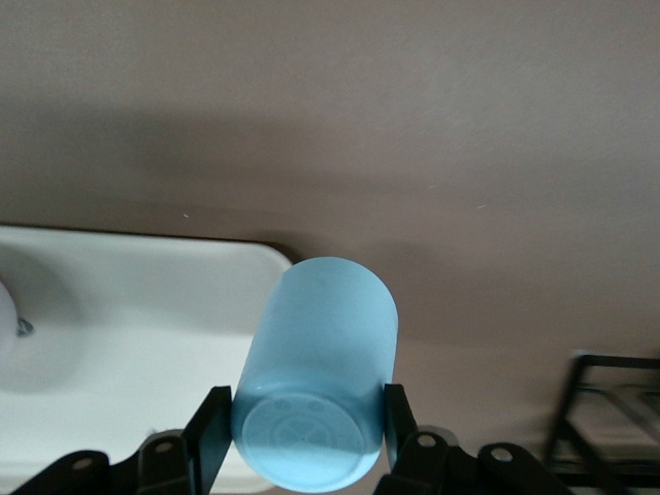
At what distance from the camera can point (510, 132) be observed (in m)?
0.26

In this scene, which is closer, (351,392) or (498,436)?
(351,392)

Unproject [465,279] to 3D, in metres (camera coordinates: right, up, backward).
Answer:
(0.097, -0.020, -0.292)

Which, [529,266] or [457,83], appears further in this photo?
[529,266]

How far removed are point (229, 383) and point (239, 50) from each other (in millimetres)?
233

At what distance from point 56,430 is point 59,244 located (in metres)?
0.16

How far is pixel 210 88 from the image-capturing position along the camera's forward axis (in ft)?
0.78

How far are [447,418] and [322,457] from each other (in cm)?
23.1

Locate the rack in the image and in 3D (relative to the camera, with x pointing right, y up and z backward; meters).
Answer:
[608, 413], at (0.238, -0.139, -0.342)

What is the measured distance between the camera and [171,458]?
107 millimetres

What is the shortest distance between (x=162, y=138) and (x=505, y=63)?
218mm

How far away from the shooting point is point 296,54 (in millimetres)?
236

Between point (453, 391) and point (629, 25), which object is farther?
point (453, 391)

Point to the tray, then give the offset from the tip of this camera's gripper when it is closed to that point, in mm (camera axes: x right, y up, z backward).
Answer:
(124,309), offset (-137, 21, -116)

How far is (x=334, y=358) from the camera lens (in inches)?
5.41

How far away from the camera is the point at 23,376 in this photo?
0.962 feet

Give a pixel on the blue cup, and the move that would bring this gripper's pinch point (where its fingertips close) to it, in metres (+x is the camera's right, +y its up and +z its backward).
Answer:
[320,351], offset (0.006, 0.028, 0.025)

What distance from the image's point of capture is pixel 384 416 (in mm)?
145

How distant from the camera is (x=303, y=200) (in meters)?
0.27

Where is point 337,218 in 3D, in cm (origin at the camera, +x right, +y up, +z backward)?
(0.3, 2.3, -27.1)
